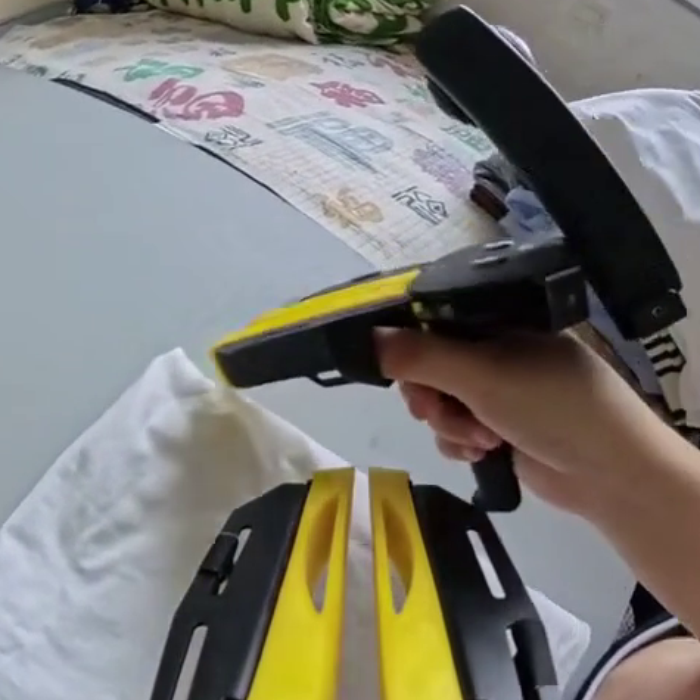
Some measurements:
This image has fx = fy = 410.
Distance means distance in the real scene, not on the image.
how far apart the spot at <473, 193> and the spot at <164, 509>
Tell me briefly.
Best guess: 31.0 inches.
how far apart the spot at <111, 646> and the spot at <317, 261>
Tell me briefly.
Best guess: 19.1 inches.
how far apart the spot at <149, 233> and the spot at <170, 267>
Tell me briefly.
Best guess: 3.1 inches.
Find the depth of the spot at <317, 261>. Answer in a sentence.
The depth is 21.8 inches.
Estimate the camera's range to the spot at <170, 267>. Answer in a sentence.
I'd say 19.5 inches.
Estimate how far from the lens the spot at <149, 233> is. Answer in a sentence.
That's 20.7 inches.
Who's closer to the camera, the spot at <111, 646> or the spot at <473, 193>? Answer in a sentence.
The spot at <111, 646> is closer.
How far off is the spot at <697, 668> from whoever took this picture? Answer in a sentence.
The spot at <697, 668> sits about 8.4 inches away.
